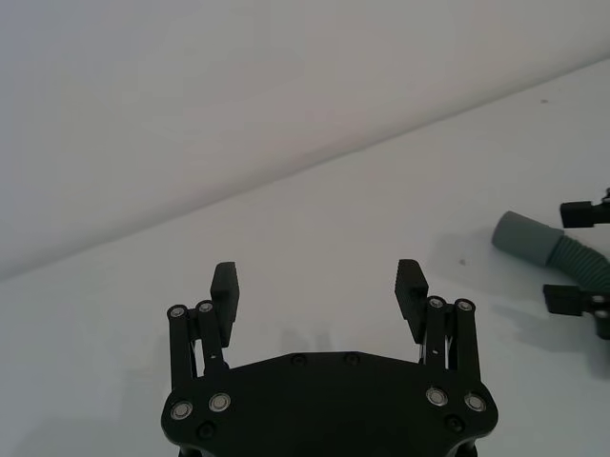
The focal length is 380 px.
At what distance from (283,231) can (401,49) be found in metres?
0.23

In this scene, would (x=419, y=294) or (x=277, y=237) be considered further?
(x=277, y=237)

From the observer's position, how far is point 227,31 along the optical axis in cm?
31.4

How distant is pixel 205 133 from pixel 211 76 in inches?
2.30

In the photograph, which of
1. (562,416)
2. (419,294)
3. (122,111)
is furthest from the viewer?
(122,111)

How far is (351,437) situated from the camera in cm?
8.5

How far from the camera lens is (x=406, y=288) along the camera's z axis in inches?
5.88

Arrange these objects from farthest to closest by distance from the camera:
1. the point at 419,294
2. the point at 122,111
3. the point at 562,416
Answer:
the point at 122,111
the point at 562,416
the point at 419,294

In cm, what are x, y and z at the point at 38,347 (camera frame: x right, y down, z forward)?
(-20.1, 9.4, 27.9)

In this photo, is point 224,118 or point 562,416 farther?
point 224,118

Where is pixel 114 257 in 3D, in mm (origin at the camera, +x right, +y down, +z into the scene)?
(-181, 33, 352)

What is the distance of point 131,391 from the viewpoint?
0.783ft

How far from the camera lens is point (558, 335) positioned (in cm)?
24.2

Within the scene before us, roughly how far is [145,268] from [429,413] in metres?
0.30

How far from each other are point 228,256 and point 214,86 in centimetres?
15.6

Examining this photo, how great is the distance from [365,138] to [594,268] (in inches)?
10.86

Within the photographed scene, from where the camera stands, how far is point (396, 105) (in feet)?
1.43

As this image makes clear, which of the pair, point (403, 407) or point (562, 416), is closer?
point (403, 407)

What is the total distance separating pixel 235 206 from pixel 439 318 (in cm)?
28.6

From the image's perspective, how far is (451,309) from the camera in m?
0.14

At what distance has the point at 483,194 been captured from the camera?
340mm

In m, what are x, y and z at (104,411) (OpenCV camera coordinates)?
(-0.125, 0.117, 0.230)

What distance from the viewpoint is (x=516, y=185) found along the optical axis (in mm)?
343
